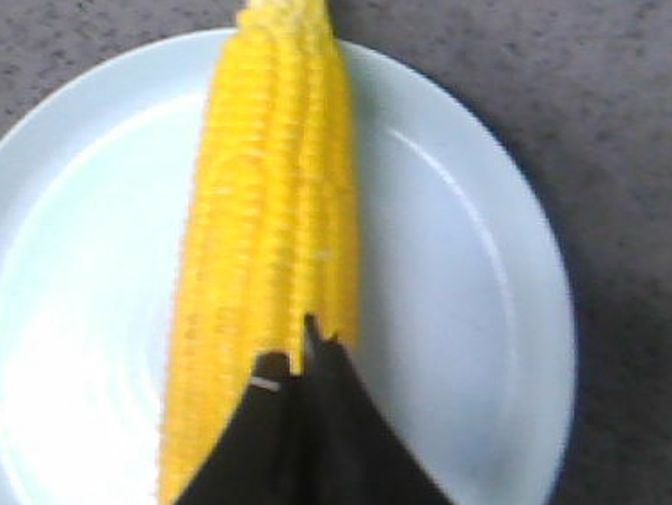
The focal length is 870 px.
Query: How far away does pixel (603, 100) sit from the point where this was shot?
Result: Around 25.8 centimeters
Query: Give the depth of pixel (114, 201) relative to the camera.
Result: Around 26.2 centimeters
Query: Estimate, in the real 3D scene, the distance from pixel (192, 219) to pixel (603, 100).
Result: Around 12.5 centimeters
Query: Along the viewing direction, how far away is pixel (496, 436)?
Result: Around 24.3 centimeters
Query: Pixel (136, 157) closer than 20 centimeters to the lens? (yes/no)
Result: No
